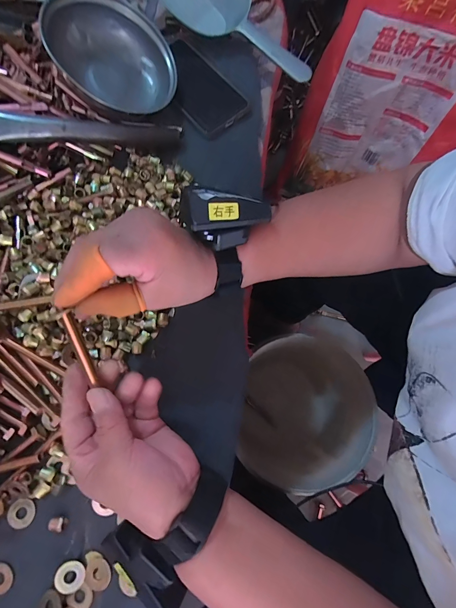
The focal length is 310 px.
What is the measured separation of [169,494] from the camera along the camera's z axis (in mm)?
214

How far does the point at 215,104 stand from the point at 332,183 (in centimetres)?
42.5

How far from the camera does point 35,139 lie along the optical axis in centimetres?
34.7

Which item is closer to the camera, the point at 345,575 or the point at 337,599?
the point at 337,599

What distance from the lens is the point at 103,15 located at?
1.265ft

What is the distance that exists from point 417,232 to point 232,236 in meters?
0.160

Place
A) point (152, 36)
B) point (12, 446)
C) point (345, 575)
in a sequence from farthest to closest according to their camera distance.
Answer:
point (152, 36), point (12, 446), point (345, 575)

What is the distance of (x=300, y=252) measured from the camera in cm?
28.7

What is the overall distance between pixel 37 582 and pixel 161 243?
33.1 centimetres

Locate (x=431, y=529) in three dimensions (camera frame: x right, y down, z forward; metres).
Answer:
(0.153, 0.170, 0.233)

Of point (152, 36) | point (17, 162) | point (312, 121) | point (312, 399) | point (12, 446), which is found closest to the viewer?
point (12, 446)

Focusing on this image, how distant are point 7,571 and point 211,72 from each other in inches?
23.93

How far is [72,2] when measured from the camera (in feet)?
1.193

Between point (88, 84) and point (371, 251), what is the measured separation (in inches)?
15.67

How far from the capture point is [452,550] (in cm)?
21.5

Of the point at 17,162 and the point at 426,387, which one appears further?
the point at 17,162

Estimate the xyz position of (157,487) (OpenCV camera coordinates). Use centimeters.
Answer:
(-4.8, 12.7, 21.3)

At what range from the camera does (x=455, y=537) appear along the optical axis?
8.62 inches

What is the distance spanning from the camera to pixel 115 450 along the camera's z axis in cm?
22.0

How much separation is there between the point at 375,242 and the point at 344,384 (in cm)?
42.1

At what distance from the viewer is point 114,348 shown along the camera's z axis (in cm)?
33.2

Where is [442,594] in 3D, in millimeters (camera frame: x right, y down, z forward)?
(156, 211, 225)
